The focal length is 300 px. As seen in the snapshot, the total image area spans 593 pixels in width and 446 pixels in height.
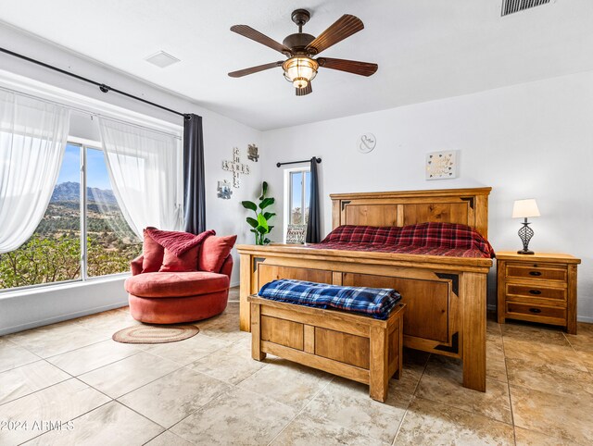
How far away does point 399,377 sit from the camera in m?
2.03

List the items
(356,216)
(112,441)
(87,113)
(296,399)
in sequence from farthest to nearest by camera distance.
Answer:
1. (356,216)
2. (87,113)
3. (296,399)
4. (112,441)

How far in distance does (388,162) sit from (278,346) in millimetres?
3278

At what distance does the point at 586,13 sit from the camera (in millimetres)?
2398

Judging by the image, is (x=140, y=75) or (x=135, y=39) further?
(x=140, y=75)

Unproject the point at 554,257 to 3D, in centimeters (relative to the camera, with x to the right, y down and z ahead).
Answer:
(261, 35, 304)

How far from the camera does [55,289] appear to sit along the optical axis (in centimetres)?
310

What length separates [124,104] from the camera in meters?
3.52

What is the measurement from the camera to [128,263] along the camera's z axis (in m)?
3.95

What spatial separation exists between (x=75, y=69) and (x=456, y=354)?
4.26m

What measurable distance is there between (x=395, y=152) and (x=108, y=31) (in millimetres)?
3639

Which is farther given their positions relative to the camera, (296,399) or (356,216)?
(356,216)

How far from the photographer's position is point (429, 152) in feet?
13.7

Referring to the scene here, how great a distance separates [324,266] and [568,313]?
100.0 inches

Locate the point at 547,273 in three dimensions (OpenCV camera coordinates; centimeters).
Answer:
(257, 52, 308)

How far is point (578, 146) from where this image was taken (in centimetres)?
337

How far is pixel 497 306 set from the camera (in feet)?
10.8

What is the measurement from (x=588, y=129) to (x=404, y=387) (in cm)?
359

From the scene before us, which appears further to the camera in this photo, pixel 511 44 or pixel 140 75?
pixel 140 75

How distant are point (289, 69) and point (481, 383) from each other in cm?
257

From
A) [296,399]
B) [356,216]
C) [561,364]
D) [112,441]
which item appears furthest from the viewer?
[356,216]

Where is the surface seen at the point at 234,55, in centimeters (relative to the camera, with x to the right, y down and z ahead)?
(-62, -169, 303)

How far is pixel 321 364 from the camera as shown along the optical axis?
6.49 ft
